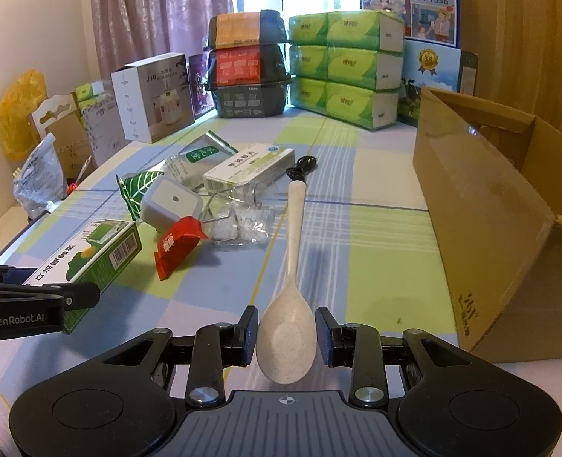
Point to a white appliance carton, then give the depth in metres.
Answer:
[151,97], 0.512 metres

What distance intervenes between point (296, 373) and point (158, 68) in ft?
2.024

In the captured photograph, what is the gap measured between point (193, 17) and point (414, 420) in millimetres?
1790

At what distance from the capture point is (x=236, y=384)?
167 mm

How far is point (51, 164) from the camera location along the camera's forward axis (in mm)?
877

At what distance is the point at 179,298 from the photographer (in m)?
0.232

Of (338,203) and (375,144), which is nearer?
(338,203)

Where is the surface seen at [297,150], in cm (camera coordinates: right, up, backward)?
(2.7, 13.2, -46.8)

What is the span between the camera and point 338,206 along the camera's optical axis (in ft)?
1.091

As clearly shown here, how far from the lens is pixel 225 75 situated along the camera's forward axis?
1.856ft

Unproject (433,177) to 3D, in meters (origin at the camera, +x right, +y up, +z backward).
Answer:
(0.178, 0.062, -0.294)

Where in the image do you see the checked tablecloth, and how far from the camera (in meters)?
[381, 226], 0.299 meters

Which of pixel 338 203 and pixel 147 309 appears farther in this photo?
pixel 338 203

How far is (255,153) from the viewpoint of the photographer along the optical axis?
0.404 metres

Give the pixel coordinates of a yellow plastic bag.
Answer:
(17, 112)

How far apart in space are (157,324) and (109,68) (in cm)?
203.0

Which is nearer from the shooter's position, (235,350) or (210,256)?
(235,350)

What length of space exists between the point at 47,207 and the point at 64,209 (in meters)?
0.684

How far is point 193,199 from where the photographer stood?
31.8 centimetres

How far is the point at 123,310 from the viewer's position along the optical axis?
22.0 cm
